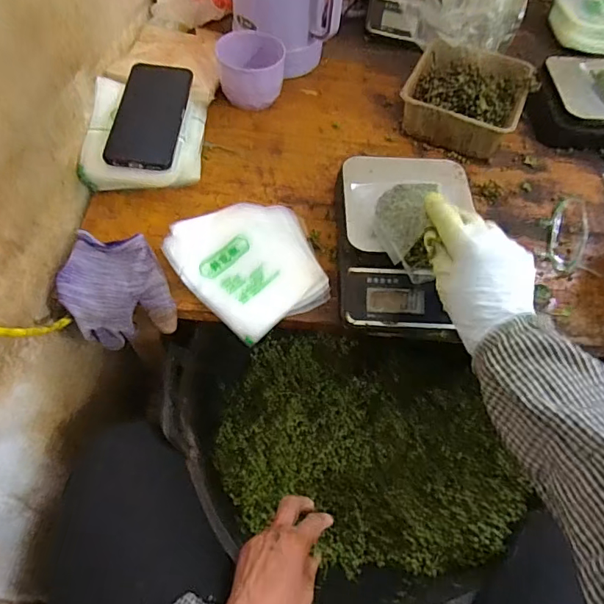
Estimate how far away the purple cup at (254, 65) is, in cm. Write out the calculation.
Opposite edges: (250, 30), (250, 110)
Real size across the view ≈ 11.5 cm
Size in pixels = 110 - 30 = 80 px
Focal length ≈ 480 px
Depth = focal length · real size / size in pixels = 480 · 11.5 / 80 = 69.0 cm
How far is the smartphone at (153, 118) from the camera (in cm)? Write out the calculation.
Opposite edges: (161, 65), (135, 168)
Real size across the view ≈ 12.8 cm
Size in pixels = √((161 - 135)² + (168 - 65)²) = 106 px
Depth = focal length · real size / size in pixels = 480 · 12.8 / 106 = 58.0 cm
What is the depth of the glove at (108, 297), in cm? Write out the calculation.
Opposite edges: (55, 291), (170, 291)
Real size across the view ≈ 12.3 cm
Size in pixels = 170 - 55 = 115 px
Depth = focal length · real size / size in pixels = 480 · 12.3 / 115 = 51.3 cm
